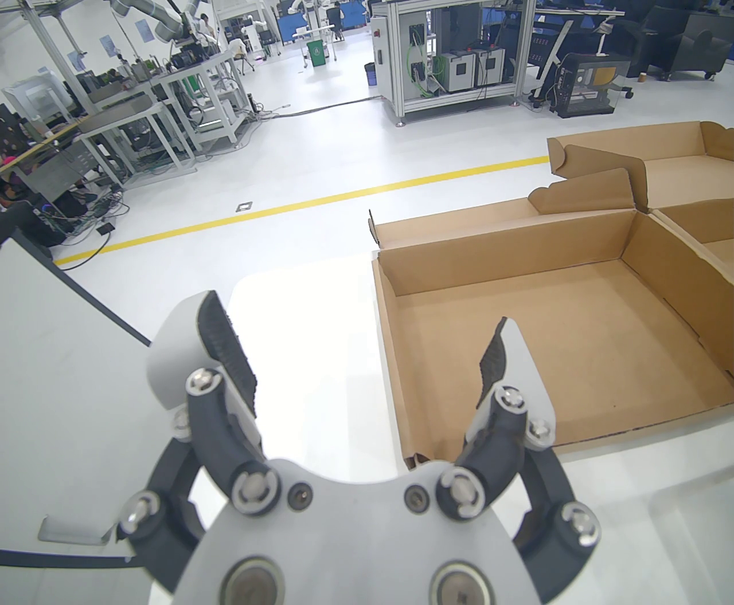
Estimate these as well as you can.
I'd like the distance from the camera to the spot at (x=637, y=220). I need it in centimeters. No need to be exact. About 30 cm.
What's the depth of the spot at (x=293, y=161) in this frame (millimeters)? About 2558 mm.
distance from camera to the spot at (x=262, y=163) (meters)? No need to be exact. About 2.68 m.
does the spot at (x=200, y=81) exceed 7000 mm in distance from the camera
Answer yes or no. No.
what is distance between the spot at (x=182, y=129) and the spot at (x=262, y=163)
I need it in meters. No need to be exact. About 1.35 m.
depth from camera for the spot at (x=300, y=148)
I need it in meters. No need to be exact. About 2.75 m.
